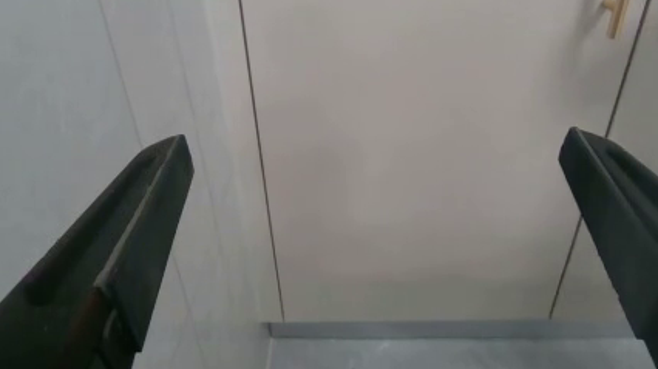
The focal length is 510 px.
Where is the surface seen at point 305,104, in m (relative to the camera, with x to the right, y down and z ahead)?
(-0.026, -0.087, 0.540)

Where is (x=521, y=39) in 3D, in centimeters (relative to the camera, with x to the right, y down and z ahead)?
(18.9, -14.3, 48.8)

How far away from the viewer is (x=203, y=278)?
1.620 feet

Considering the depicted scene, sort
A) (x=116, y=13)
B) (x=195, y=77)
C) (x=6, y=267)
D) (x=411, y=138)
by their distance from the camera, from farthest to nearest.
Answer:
1. (x=411, y=138)
2. (x=195, y=77)
3. (x=116, y=13)
4. (x=6, y=267)

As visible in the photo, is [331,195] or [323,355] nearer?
[331,195]

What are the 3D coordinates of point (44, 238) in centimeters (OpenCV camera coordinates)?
(-13.4, 2.5, 23.9)

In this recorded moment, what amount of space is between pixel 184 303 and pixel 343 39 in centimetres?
28.8

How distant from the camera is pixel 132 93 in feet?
1.047

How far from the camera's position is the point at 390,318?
0.757 m

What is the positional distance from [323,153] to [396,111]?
0.096 metres

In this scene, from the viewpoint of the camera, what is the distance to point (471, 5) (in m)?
0.469

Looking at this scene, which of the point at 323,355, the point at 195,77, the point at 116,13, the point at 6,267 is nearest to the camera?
the point at 6,267

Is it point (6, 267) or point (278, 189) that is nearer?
point (6, 267)

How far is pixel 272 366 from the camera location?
801 millimetres

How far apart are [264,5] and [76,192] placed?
11.13 inches

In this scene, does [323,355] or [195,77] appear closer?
[195,77]

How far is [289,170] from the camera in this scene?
593 mm

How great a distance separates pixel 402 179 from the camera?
597 millimetres

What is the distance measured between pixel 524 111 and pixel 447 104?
3.34 inches

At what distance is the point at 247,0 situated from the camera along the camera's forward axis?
18.53 inches

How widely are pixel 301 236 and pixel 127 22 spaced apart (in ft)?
1.298

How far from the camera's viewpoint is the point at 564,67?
1.651 feet

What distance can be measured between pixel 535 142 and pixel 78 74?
0.469 meters
